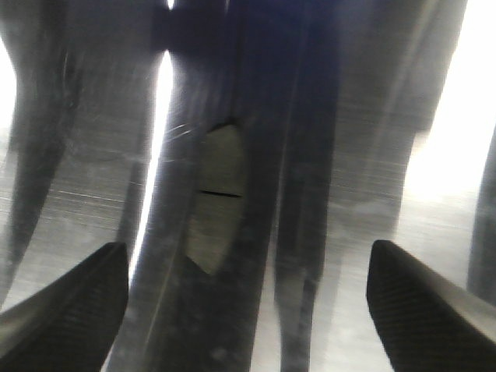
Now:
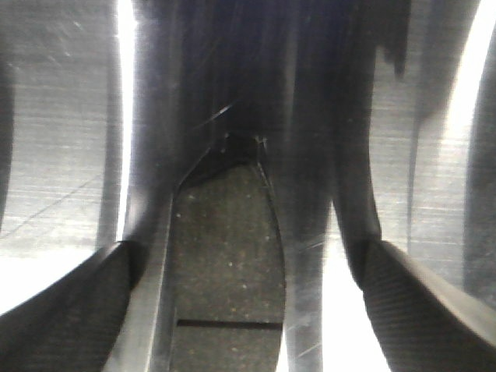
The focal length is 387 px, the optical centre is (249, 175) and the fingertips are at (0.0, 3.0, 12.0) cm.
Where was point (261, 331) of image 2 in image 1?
[233, 198]
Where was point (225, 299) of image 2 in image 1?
[219, 181]
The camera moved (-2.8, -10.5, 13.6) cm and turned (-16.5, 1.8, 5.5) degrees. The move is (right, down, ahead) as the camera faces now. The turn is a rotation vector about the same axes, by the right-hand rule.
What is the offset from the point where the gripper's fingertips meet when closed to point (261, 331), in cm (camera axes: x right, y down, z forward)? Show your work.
Same point in image 1: (233, 198)
Lens distortion: small
Corrected for the turn = (233, 198) rotated by (16.5, -1.8, -5.5) degrees = (217, 87)
Shift in y = 87 - 331 = -244 px
Pixels from centre = 87 - 175 = -88 px
Depth = (focal length * move down - pixels from centre * move ahead) / shift = (387 * (-10.5) - (-88) * 13.6) / (-244) = (-4063.5 - (-1196.8)) / (-244) = -2866.7 / (-244) = 11.7 cm
Right of the camera = (x - centre x) * depth / focal length = (261 - 249) * 11.7 / 387 = 0.4 cm
Down from the camera = (y - centre y) * depth / focal length = (331 - 175) * 11.7 / 387 = 4.7 cm
Offset = (right, down, depth) - fingertips = (0.4, 4.7, 11.7) - (0.0, 3.0, 12.0) = (0.4, 1.7, -0.3) cm
If I closed now, would that point be between the fingertips? maybe
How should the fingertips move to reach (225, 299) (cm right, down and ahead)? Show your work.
Same point in image 1: (219, 181)
Lens distortion: small
Corrected for the turn = (219, 181) rotated by (16.5, -1.8, -5.5) degrees = (201, 71)
Shift in y = 71 - 299 = -228 px
Pixels from centre = 71 - 175 = -104 px
Depth = (focal length * move down - pixels from centre * move ahead) / shift = (387 * (-10.5) - (-104) * 13.6) / (-228) = (-4063.5 - (-1414.4)) / (-228) = -2649.1 / (-228) = 11.6 cm
Right of the camera = (x - centre x) * depth / focal length = (225 - 249) * 11.6 / 387 = -0.7 cm
Down from the camera = (y - centre y) * depth / focal length = (299 - 175) * 11.6 / 387 = 3.7 cm
Offset = (right, down, depth) - fingertips = (-0.7, 3.7, 11.6) - (0.0, 3.0, 12.0) = (-0.7, 0.7, -0.4) cm
If I closed now, would that point be between the fingertips? yes
